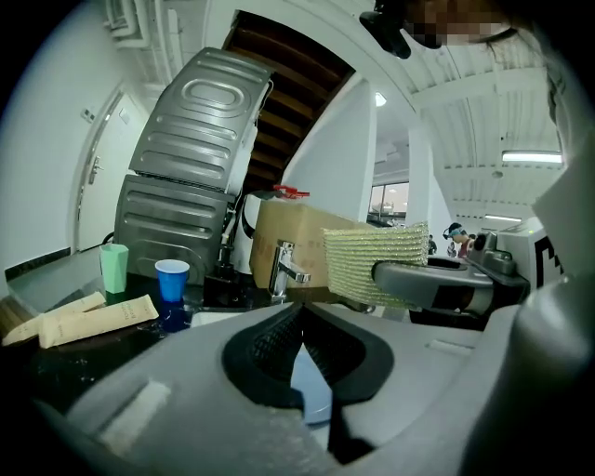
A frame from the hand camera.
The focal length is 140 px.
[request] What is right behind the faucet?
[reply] A cardboard box
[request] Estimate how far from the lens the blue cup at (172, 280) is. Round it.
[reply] 9 inches
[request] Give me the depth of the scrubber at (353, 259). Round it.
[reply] 5 inches
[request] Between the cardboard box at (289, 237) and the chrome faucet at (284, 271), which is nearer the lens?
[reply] The chrome faucet
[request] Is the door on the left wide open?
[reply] No
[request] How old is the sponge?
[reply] The photo can't show how old the sponge is.
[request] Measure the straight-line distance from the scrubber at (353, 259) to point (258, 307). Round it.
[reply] 11 inches
